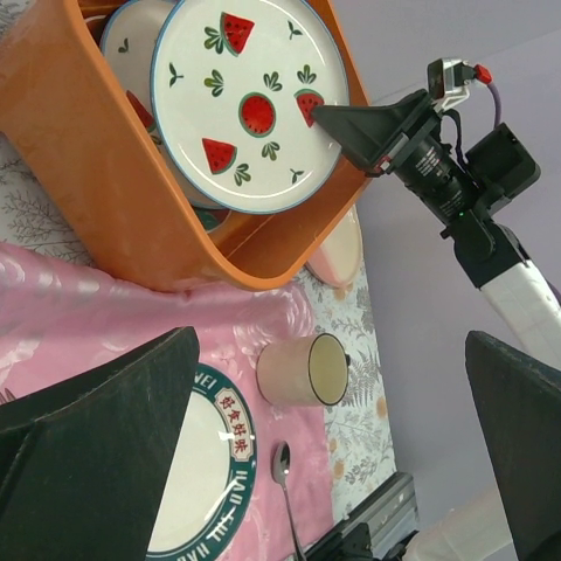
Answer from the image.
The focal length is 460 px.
Suppose the orange plastic bin at column 54, row 96 moved straight down the image without any sideways drift. Would it end up in the left half of the frame? Format: JSON
Answer: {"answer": "yes"}
Would the orange plastic bin at column 54, row 96 mostly fit inside a crop of the image's right half? Format: JSON
Answer: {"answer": "no"}
